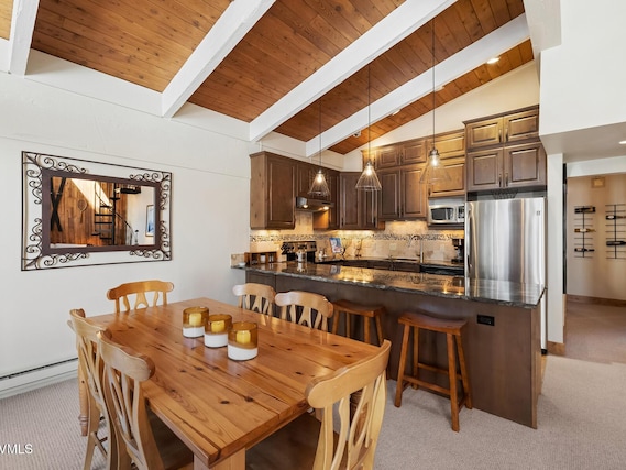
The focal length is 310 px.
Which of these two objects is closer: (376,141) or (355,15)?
(355,15)

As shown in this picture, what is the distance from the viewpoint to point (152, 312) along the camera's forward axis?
7.36ft

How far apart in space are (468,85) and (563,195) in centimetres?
204

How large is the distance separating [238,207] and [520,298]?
329 cm

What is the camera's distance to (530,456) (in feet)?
6.35

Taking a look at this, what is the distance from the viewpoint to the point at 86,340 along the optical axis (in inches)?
56.2

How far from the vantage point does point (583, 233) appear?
612 cm

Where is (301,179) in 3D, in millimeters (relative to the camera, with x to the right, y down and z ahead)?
(-174, -840, 4802)

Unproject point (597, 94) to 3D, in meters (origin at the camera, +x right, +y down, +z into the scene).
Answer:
(2.42, -1.20, 2.74)

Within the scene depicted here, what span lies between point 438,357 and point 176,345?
2081mm

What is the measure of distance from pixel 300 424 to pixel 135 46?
10.6 ft

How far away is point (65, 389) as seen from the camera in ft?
8.74

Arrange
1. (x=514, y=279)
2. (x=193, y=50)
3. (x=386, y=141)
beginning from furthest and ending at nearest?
(x=386, y=141)
(x=514, y=279)
(x=193, y=50)

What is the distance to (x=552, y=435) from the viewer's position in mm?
2140

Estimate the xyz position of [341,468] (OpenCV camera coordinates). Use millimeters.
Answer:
(106, 878, 1188)

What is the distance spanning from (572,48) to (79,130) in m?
4.47

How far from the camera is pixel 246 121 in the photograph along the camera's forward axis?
425cm

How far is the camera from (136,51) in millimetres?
2799

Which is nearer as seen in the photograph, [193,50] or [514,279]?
[193,50]

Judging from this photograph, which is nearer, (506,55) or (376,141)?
(506,55)

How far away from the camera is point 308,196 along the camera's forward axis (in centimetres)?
491

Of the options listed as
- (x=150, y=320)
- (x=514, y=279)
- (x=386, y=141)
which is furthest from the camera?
(x=386, y=141)

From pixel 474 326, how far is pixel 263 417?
1995mm
